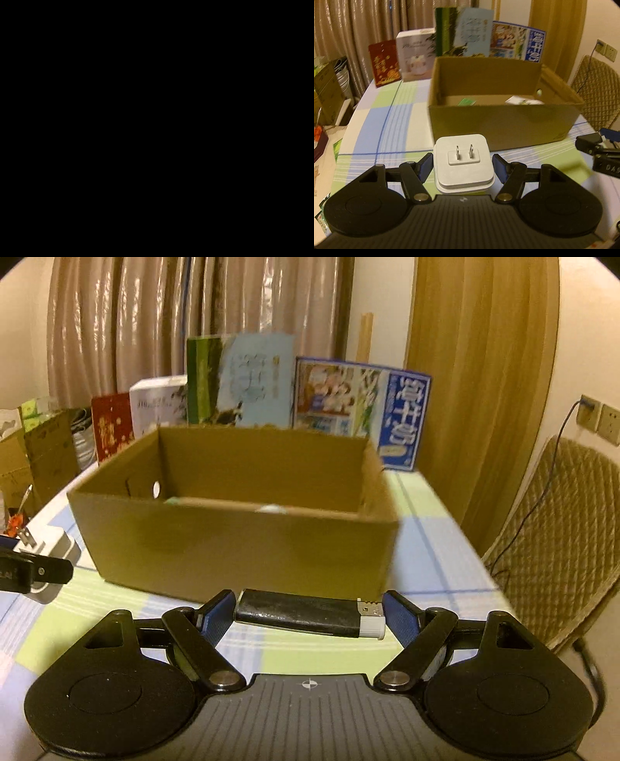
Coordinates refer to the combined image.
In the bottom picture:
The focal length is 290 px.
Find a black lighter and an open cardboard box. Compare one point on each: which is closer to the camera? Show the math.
Black lighter: at (310, 613), depth: about 11.8 cm
Open cardboard box: at (233, 544), depth: about 23.7 cm
Comparison: 11.8 < 23.7
Closer: black lighter
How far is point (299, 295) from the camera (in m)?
1.07
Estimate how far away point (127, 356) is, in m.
1.09
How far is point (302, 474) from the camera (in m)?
0.42
